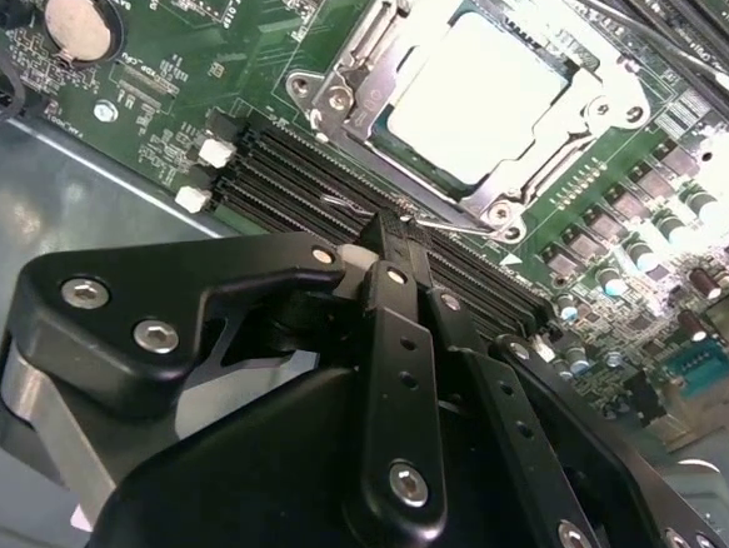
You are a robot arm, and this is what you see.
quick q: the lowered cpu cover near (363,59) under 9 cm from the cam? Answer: Nope
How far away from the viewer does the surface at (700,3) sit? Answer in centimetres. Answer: 14.1 cm
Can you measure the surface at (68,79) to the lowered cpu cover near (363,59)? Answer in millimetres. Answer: 101 mm
